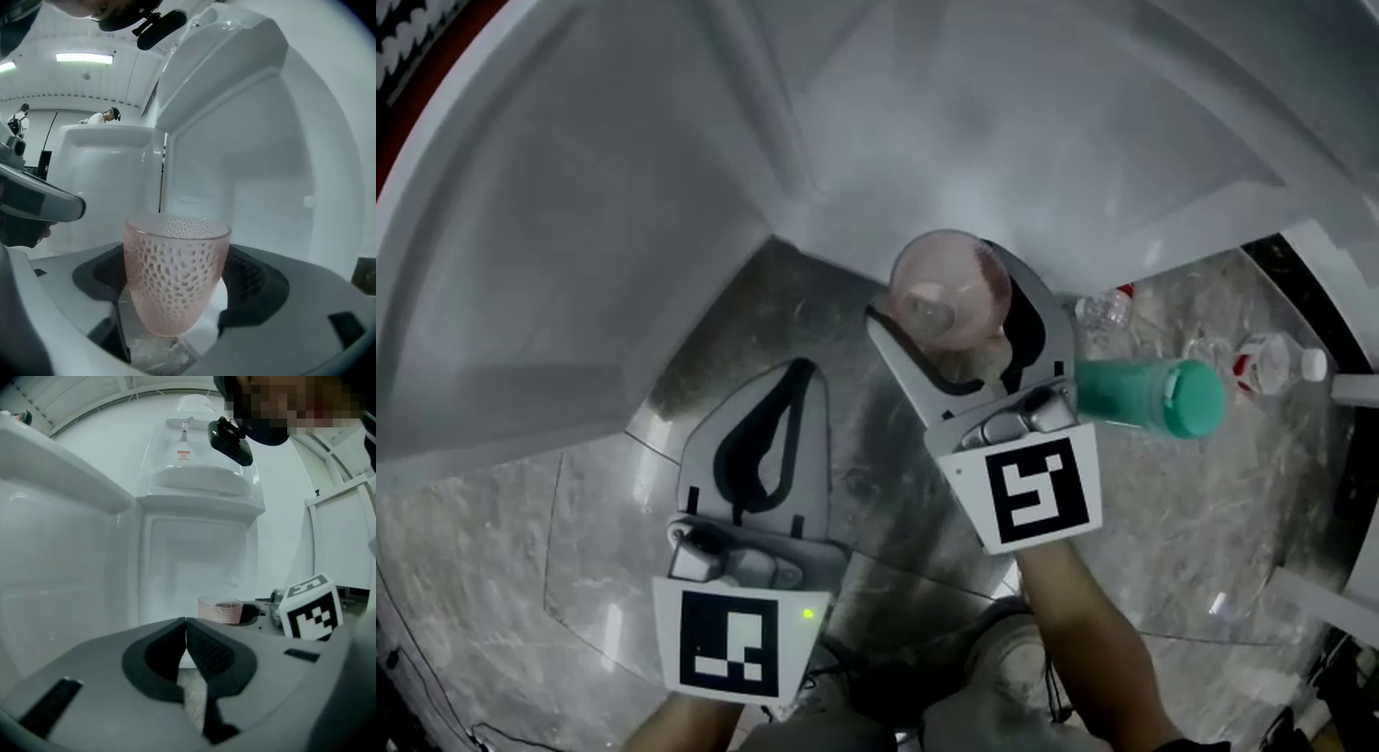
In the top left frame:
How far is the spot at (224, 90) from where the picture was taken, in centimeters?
approx. 12.6cm
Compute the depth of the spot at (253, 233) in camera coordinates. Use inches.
approx. 9.2in
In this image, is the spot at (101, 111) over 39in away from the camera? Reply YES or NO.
YES
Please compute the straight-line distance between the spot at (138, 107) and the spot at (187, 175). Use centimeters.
approx. 371.8cm
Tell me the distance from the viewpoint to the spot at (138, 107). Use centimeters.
approx. 268.8cm
